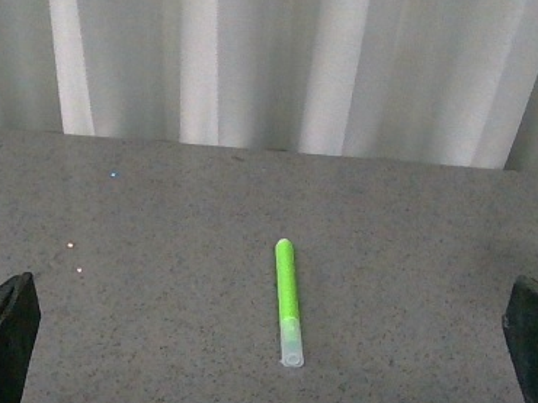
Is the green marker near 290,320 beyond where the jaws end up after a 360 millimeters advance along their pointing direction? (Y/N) N
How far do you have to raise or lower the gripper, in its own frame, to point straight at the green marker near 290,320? 248 millimeters down
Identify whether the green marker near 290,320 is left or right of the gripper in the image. right
